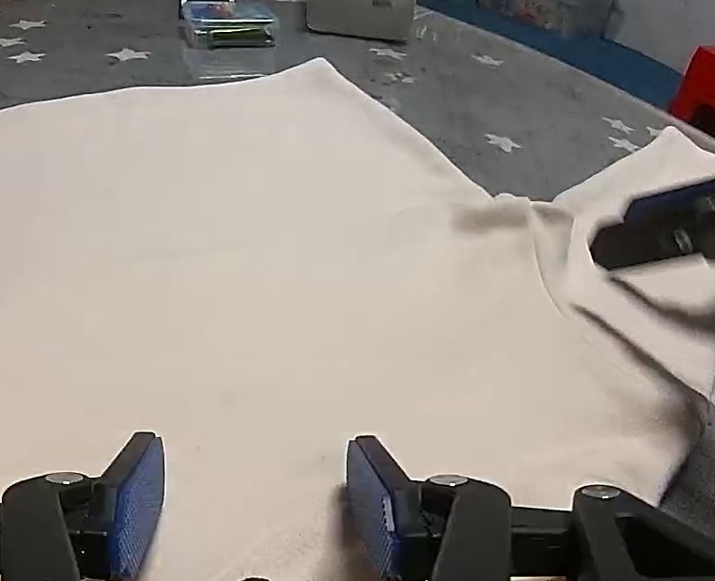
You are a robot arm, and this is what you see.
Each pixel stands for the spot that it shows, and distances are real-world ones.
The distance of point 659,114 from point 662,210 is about 13.6 inches.
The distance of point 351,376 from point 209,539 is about 2.9 inches.
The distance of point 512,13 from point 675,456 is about 83.4 inches.
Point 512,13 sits 81.3 inches from the camera.
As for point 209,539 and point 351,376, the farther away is point 351,376.
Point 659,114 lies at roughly 20.2 inches from the camera.
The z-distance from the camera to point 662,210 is 8.6 inches.
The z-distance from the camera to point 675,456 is 7.9 inches.
